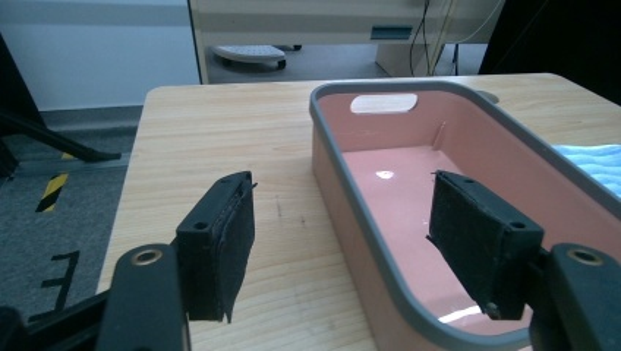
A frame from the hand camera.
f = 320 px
The range from the camera to the surface at (213, 268) is 7 centimetres.
The surface at (569, 176) has a depth from the camera of 26 centimetres.
Between the surface at (615, 211) and the surface at (91, 84), the one that comes first in depth is the surface at (615, 211).
Comparing how far the surface at (492, 202) and the surface at (363, 296) are from the camera, the farther is the surface at (363, 296).
The segment joining the surface at (363, 296) and the surface at (199, 70) has a length of 135 centimetres.
Along the camera's viewing axis, the surface at (199, 70) is 136 centimetres out.
